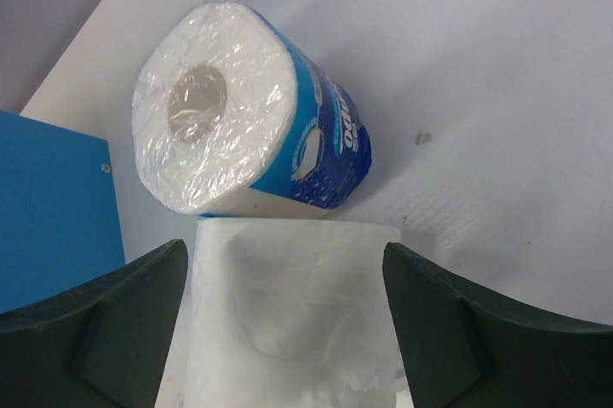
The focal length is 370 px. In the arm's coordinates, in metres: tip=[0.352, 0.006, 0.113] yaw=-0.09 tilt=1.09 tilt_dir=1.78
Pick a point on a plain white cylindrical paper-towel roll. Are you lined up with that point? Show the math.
Plain white cylindrical paper-towel roll: pixel (293, 348)
Where the gripper would land if lowered straight down: (294, 248)
Offset right in the image ~ -0.001 m
Offset up in the image ~ -0.040 m
Image right, in the arm's axes = (cos(yaw), sin(yaw)) = (cos(-0.09), sin(-0.09)) = (0.996, -0.090)
Image up, in the arm's axes = (-sin(yaw), cos(yaw)) = (0.090, 0.996)
Move = offset right * image right + offset up * image up = -0.001 * (0.996, -0.090) + (-0.040) * (0.090, 0.996) = (-0.005, -0.040) m
Goal = tip + move = (0.352, 0.006) + (-0.005, -0.040) = (0.347, -0.034) m
Distance to move = sqrt((-0.005)**2 + (-0.040)**2) = 0.040 m
Lined up (within 0.02 m)? 0.040 >= 0.02, so no
